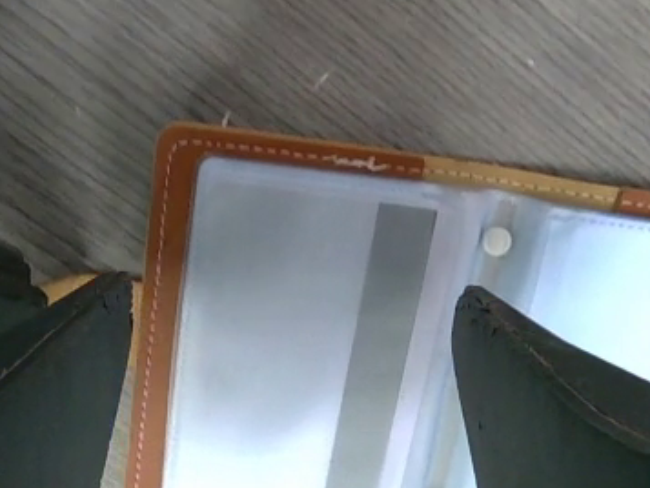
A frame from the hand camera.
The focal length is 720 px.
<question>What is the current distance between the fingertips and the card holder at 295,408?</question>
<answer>3.7 cm</answer>
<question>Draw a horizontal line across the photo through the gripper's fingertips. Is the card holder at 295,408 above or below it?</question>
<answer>below</answer>
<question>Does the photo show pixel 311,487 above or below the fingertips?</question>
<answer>below</answer>
